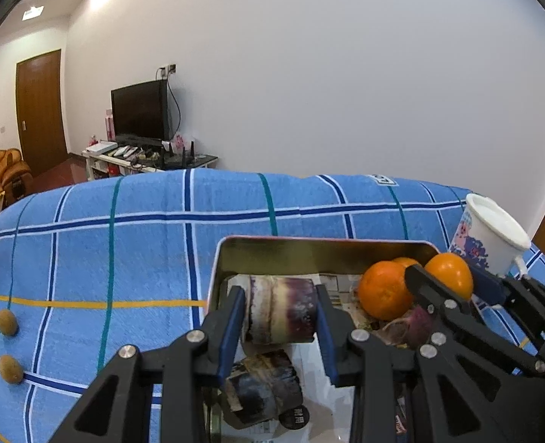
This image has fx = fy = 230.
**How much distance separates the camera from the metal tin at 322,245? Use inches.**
7.2 in

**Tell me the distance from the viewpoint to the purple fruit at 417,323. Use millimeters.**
130 mm

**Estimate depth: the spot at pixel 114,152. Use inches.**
59.8 in

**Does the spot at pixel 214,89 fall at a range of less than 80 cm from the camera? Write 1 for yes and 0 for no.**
0

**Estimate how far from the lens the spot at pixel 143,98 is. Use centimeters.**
132.1 cm

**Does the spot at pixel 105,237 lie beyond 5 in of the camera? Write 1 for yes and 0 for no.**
1

